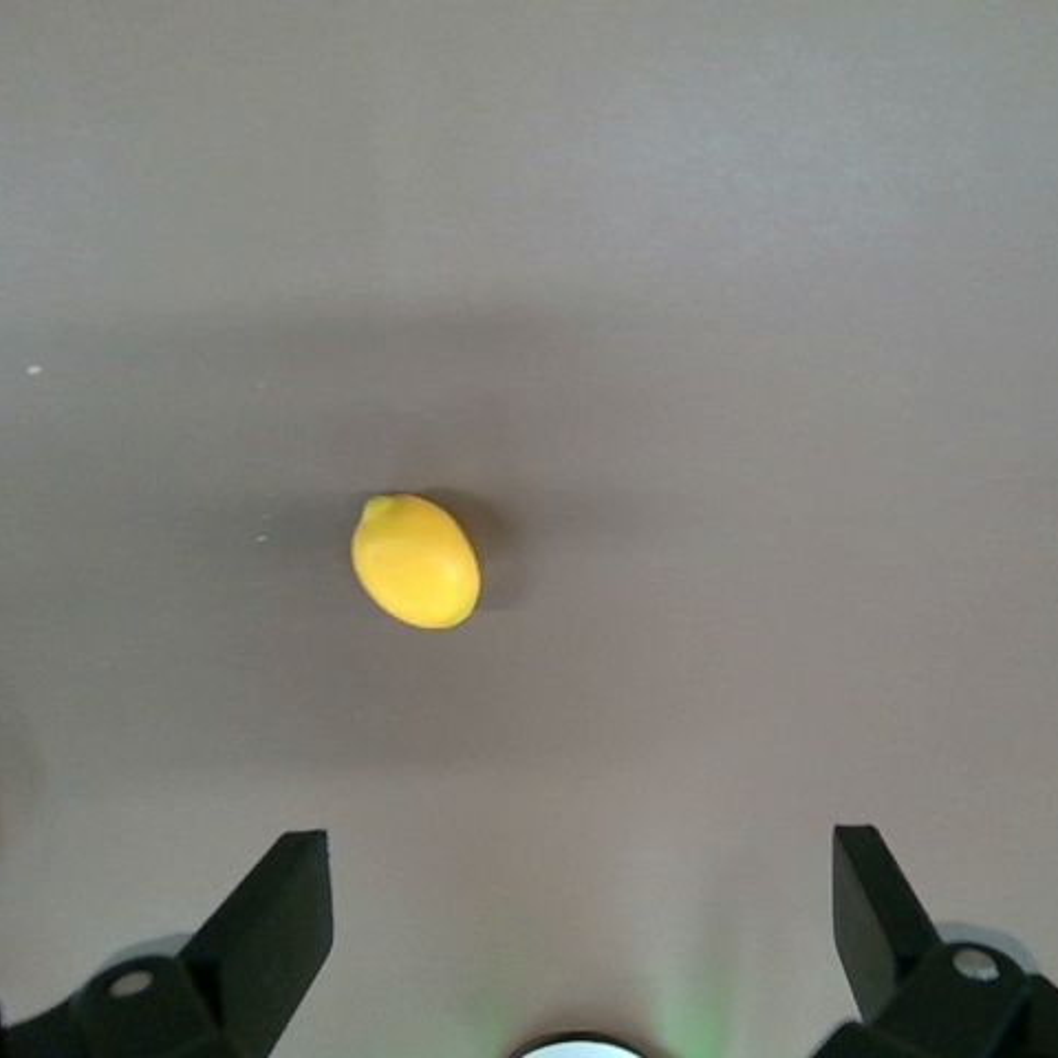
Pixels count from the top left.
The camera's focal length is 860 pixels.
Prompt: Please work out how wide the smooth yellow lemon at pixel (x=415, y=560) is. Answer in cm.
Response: approx. 7.0 cm

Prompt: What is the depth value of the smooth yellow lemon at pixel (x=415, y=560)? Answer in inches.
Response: approx. 19.3 in

